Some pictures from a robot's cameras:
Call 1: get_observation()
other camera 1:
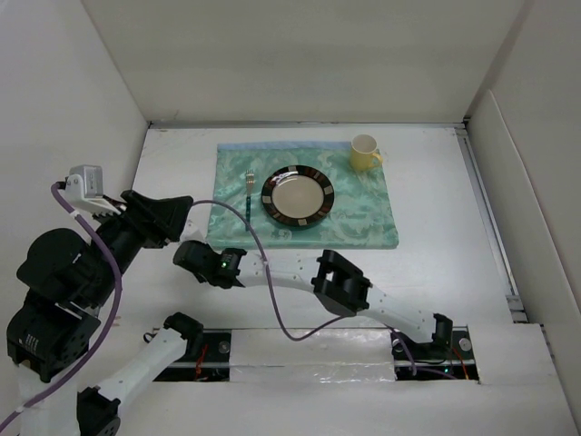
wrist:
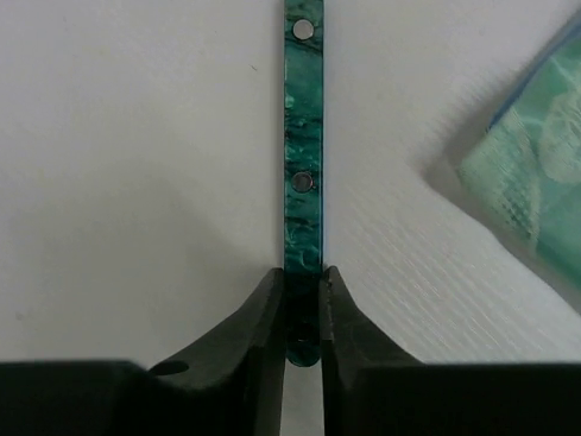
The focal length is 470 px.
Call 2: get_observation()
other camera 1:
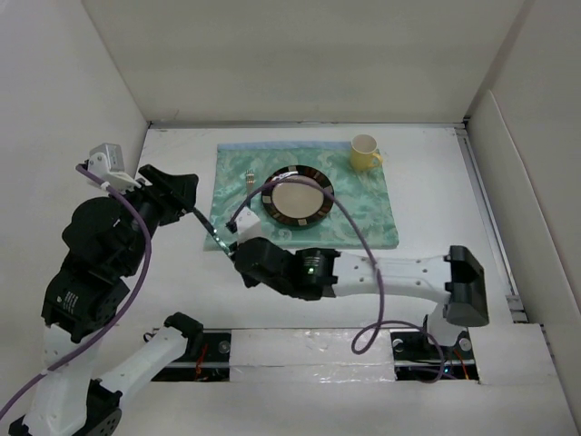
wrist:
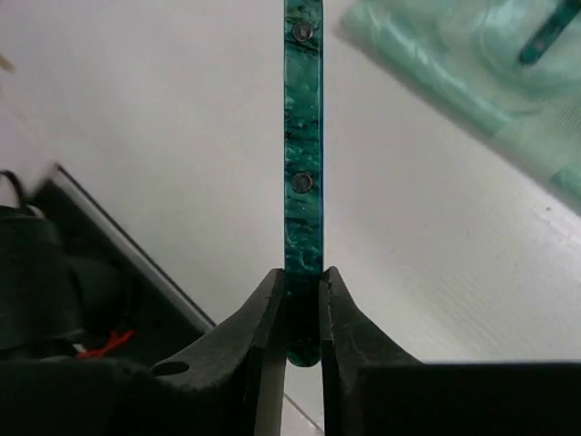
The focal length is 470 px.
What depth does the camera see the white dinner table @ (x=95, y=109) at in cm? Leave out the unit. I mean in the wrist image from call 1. 15.6
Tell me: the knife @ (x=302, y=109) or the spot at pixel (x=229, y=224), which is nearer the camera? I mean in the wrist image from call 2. knife @ (x=302, y=109)
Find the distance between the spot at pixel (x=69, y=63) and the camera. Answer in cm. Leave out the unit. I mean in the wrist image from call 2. 40.0
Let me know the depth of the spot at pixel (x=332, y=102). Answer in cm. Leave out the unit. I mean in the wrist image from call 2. 34.3
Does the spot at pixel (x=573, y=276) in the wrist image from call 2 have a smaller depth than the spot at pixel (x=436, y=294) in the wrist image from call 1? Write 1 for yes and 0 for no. 0
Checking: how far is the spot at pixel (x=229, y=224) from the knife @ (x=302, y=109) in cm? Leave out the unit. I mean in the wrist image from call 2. 21.7
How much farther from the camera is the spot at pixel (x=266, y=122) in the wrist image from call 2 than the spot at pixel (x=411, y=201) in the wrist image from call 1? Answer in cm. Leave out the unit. 20.8
